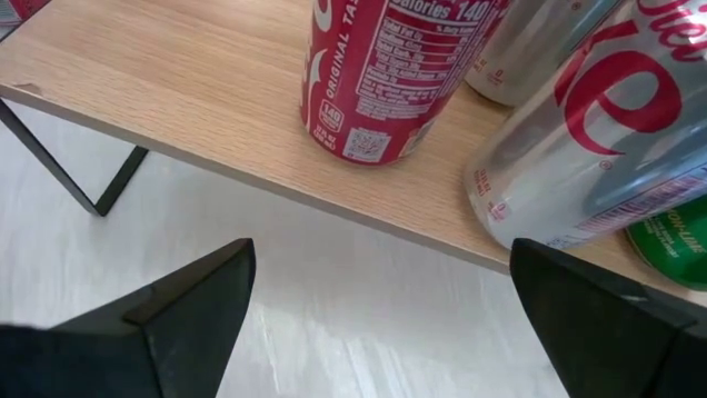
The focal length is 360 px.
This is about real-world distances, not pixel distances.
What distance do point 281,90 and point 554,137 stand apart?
0.130 metres

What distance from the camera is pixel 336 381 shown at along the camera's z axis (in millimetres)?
266

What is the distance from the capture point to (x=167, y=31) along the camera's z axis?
0.612ft

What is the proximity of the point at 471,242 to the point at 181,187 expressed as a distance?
0.807ft

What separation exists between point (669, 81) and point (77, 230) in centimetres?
34.8

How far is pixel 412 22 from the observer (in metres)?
0.107

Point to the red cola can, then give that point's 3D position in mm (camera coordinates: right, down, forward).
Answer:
[388, 71], at (12, -44, 124)

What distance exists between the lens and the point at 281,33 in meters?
0.207

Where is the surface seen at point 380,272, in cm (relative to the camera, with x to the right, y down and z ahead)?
(2.4, 6.5, 31.4)

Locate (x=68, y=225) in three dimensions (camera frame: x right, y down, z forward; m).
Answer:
(-0.218, 0.020, 0.271)

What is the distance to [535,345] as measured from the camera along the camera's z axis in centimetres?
31.6

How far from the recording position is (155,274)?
270 millimetres

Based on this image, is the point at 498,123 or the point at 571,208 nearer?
the point at 571,208

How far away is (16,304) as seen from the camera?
0.790 ft

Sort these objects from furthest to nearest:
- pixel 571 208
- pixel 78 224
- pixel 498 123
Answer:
pixel 78 224
pixel 498 123
pixel 571 208

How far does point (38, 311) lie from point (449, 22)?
0.307 meters

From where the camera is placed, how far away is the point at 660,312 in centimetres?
6.6

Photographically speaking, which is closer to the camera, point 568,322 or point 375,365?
point 568,322
